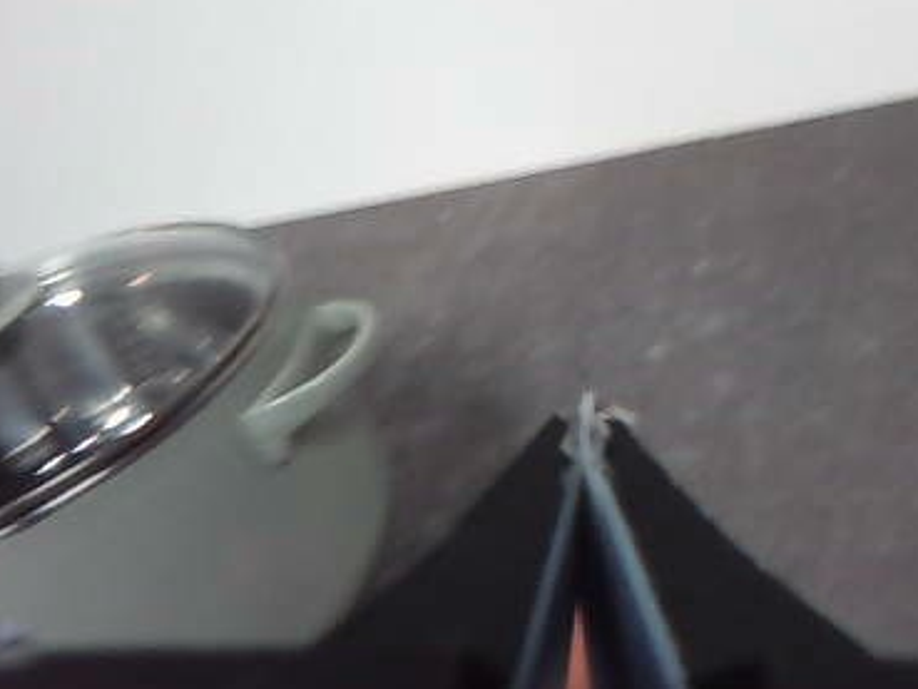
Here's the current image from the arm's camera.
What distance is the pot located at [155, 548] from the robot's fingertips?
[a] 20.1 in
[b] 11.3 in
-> [b]
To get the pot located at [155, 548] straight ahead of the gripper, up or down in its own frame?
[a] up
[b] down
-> [b]
